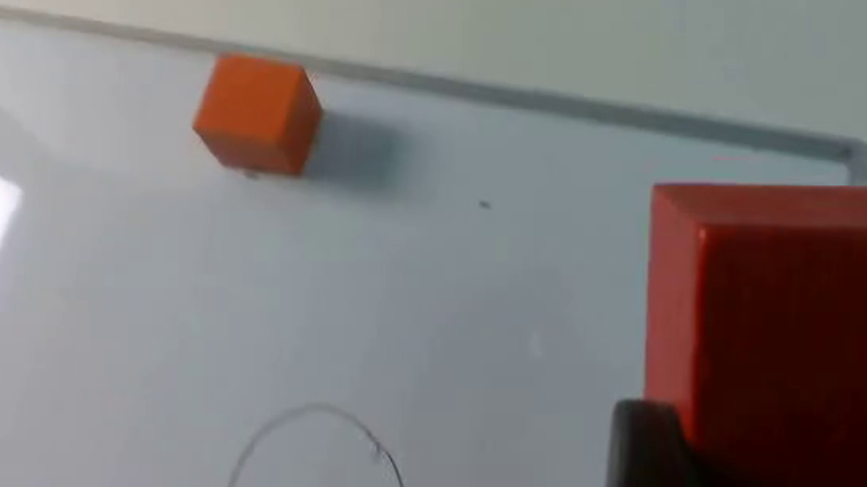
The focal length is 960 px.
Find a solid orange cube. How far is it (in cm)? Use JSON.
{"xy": [259, 115], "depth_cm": 53.0}
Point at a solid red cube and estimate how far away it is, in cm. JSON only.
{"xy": [831, 345], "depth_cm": 9.9}
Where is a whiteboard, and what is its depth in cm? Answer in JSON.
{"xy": [442, 287], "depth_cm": 54.4}
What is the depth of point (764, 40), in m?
0.602
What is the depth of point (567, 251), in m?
0.550
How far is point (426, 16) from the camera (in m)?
0.617
